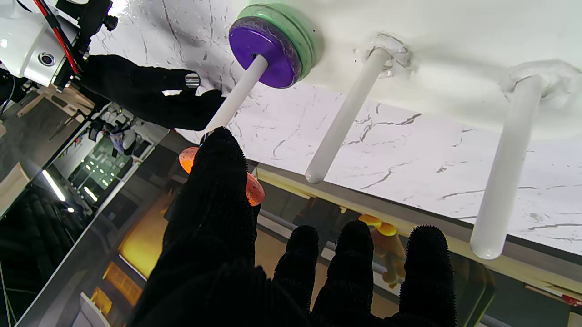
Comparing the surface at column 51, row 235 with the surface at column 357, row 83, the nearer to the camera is the surface at column 357, row 83.
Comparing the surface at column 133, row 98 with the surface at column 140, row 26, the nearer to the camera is the surface at column 133, row 98.
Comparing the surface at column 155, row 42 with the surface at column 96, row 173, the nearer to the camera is the surface at column 155, row 42.
